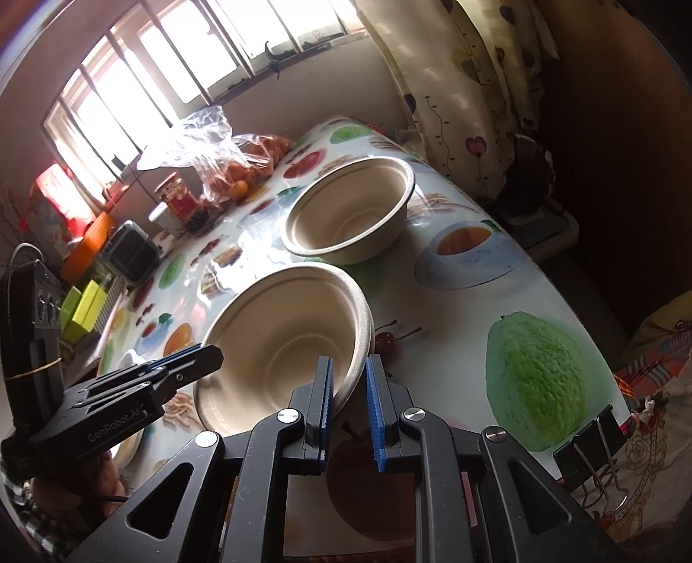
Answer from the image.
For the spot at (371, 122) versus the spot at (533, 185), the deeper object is the spot at (371, 122).
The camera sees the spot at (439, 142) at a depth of 42.5 cm.
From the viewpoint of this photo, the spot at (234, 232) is 40.1 cm away.
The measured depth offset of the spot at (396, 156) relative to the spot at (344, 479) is 18.8 cm.
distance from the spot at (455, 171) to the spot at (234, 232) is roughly 41.8 cm
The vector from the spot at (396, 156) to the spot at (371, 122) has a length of 43.2 cm.
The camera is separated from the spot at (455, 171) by 44.4 cm.
